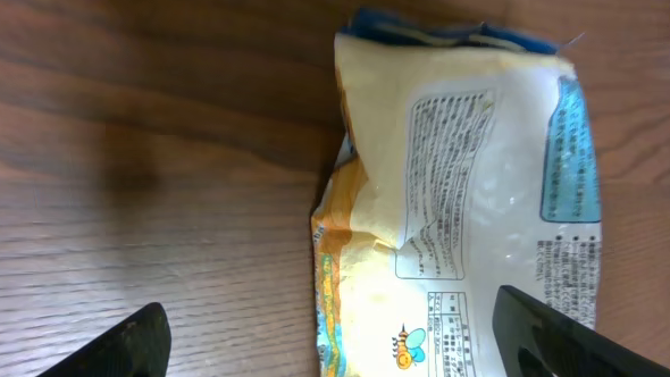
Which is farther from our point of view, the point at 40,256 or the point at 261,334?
the point at 261,334

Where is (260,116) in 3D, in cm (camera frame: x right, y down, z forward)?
(-3.1, -2.9, 15.0)

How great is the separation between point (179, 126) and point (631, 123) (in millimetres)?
310

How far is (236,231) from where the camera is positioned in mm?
149

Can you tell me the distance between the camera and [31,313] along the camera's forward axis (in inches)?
4.67

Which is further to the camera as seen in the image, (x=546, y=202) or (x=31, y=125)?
(x=546, y=202)

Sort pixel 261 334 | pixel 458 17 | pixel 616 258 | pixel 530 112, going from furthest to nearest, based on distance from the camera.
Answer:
1. pixel 616 258
2. pixel 458 17
3. pixel 261 334
4. pixel 530 112

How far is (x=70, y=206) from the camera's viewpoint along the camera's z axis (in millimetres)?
122

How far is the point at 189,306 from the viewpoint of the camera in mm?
142

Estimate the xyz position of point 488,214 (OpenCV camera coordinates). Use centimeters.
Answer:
(5.9, 1.0, 14.3)

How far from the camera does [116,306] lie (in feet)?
0.428

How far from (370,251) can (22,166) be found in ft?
0.414

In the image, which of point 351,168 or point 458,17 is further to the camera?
point 458,17

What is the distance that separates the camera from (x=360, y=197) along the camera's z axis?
147 mm

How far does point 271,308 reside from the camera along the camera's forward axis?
158mm

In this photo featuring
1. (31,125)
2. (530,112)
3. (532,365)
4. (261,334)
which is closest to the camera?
(532,365)

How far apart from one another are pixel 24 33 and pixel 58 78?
0.052 feet

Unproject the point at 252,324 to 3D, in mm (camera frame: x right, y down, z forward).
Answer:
(-35, 58, 155)

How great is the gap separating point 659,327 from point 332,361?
1.052 ft

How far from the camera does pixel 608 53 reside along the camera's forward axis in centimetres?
25.6

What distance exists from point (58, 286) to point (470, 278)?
0.151 m

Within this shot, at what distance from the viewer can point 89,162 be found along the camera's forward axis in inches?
4.88

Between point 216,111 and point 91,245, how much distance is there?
0.066 metres
